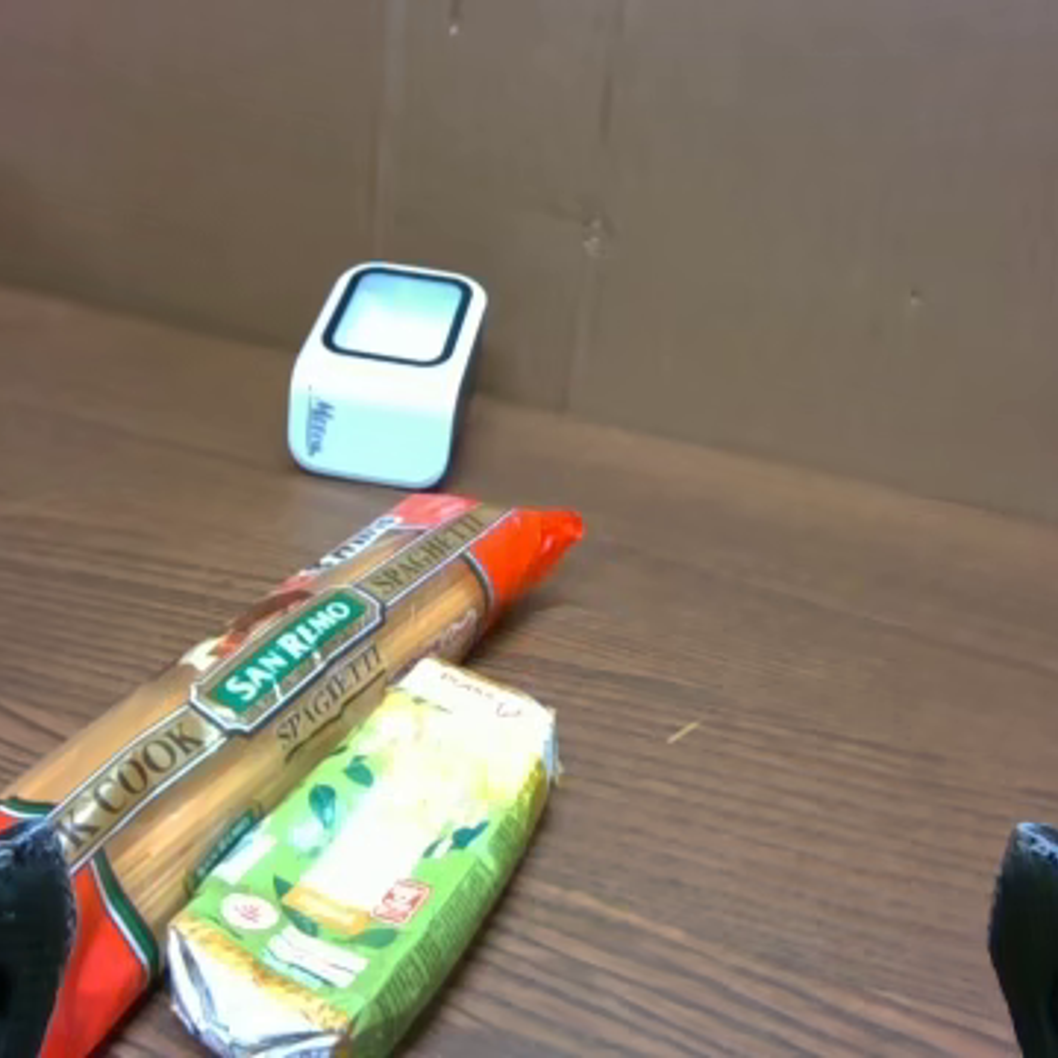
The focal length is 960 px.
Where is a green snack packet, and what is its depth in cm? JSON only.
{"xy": [330, 921], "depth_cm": 24.7}
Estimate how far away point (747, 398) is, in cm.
59.7
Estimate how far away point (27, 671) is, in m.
0.361
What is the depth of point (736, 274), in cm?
56.9
